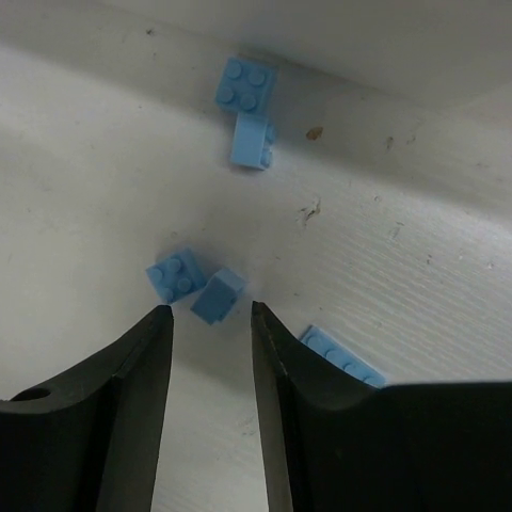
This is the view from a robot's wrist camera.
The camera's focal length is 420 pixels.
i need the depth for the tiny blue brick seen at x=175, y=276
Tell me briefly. Estimated at 6.1 inches.
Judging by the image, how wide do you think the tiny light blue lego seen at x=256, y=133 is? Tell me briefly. Around 0.5 inches across.
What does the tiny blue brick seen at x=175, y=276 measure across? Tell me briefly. Somewhere near 0.7 inches.
